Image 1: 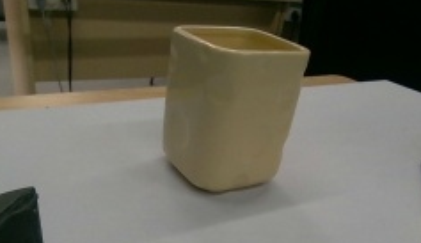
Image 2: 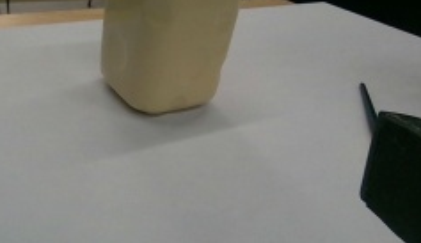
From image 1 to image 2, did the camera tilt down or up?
down
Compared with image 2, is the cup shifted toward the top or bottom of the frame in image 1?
bottom
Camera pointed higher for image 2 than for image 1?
no
